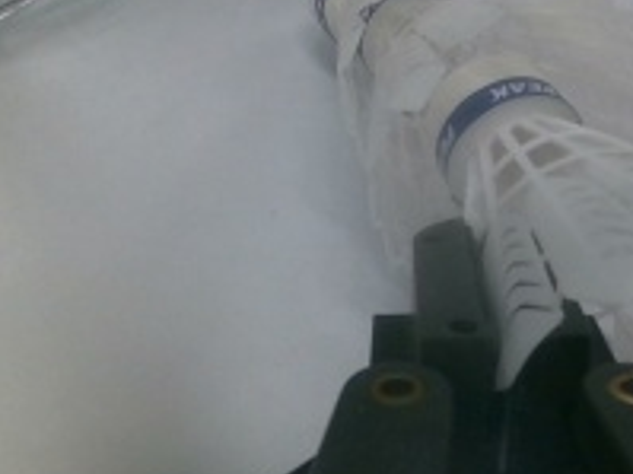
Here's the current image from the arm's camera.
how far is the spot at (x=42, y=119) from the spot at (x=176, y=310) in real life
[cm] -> Approx. 8.0 centimeters
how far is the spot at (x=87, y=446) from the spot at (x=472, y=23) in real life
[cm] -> Approx. 11.2 centimeters
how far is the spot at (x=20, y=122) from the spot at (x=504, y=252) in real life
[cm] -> Approx. 15.9 centimeters
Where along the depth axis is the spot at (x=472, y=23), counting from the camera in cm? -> Approx. 13.5 centimeters
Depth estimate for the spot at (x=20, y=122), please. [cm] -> Approx. 20.3 centimeters
